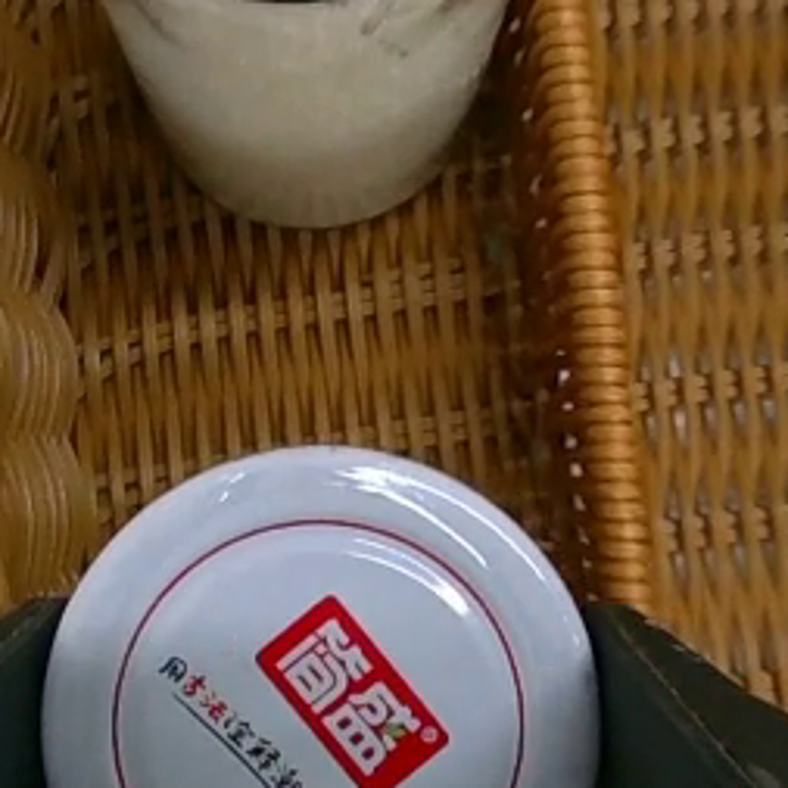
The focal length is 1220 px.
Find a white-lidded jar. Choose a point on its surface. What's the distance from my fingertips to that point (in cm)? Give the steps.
Where the fingertips would meet: at (324, 632), depth ≈ 14.9 cm
White-lidded jar: at (319, 727), depth ≈ 12.6 cm
Ahead = object depth - fingertip depth = 12.6 - 14.9 = -2.3 cm
Right of the fingertips ≈ 0.0 cm
Down from the fingertips ≈ 0.7 cm
Straight-line distance = sqrt(ahead^2 + right^2 + down^2) = sqrt((-2.3)^2 + 0.0^2 + 0.7^2) = 2.4 cm
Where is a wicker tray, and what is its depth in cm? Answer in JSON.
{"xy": [777, 291], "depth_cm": 23.2}
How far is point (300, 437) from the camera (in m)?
0.229
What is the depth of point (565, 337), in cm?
18.9
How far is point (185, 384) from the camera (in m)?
0.228
